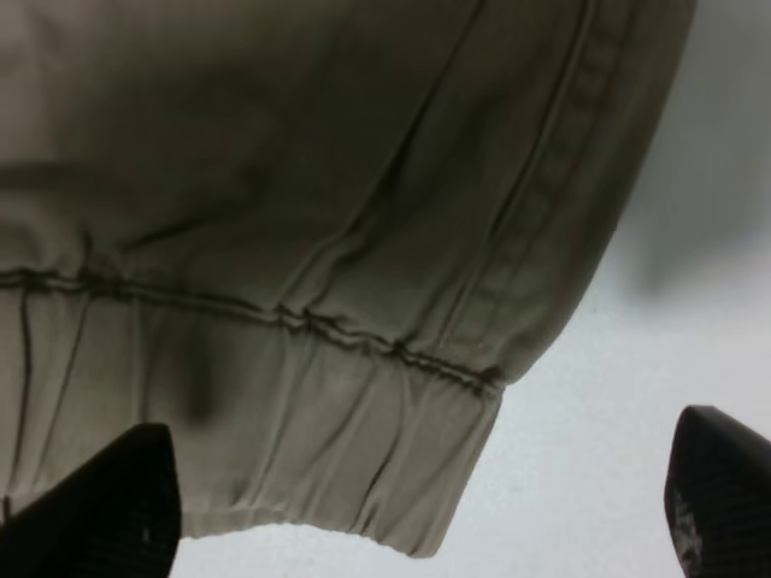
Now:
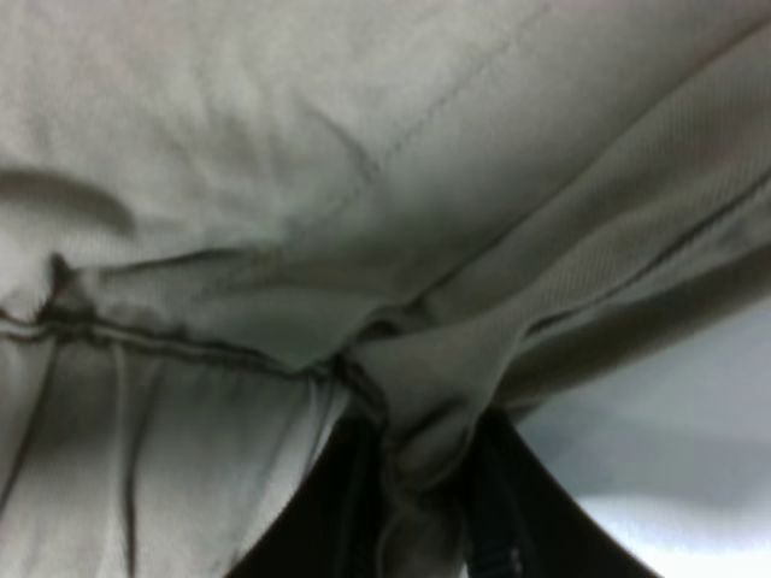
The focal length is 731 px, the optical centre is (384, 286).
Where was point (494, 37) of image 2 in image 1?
out of view
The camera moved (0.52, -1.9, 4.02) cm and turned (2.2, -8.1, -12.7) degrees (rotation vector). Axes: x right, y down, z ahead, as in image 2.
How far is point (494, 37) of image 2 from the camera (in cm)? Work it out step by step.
Same point in image 1: out of view, so can't triangulate
Estimated depth ≈ 9.5 cm
